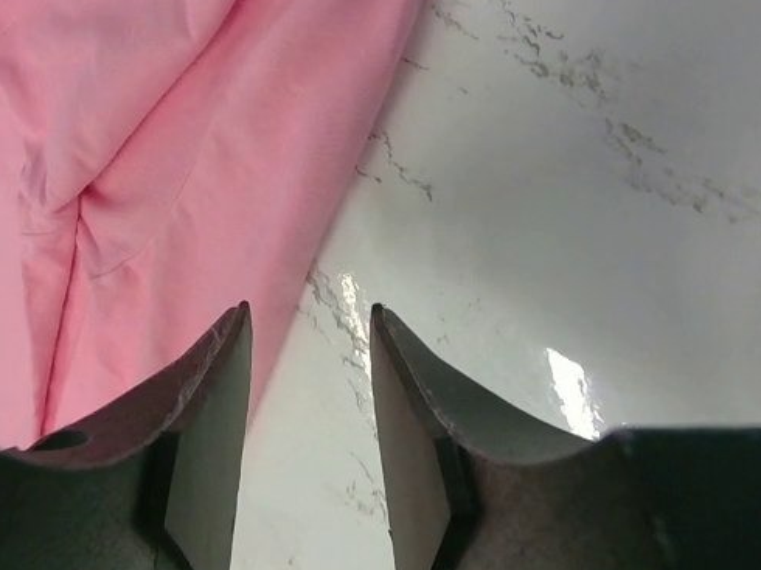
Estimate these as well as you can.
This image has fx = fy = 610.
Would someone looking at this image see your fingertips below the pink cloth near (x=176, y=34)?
yes

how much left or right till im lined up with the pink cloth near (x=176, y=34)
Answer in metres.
left: 0.041 metres

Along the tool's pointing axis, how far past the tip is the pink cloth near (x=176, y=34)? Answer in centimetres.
8.9 centimetres

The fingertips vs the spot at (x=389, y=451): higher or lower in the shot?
higher

